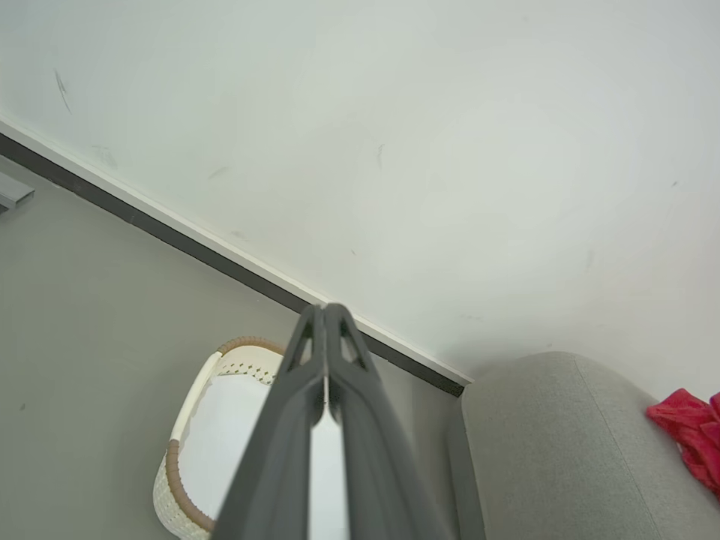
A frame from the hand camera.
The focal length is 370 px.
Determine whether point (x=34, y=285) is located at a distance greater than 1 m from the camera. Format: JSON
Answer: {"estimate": false}
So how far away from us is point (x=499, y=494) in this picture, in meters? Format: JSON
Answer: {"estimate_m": 0.583}
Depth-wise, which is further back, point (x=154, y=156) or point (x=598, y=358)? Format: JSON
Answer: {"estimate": "point (x=598, y=358)"}
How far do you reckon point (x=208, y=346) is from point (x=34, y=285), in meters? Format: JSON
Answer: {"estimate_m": 0.273}
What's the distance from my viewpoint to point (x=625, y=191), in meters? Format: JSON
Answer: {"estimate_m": 0.632}
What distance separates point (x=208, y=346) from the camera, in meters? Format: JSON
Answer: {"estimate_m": 0.597}
